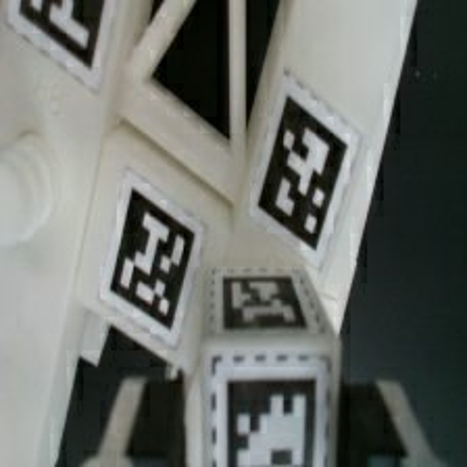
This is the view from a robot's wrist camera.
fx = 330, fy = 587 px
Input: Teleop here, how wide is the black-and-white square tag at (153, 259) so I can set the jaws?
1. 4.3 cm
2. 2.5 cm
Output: 2
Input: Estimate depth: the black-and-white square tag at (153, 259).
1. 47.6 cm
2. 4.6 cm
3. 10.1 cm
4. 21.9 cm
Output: 3
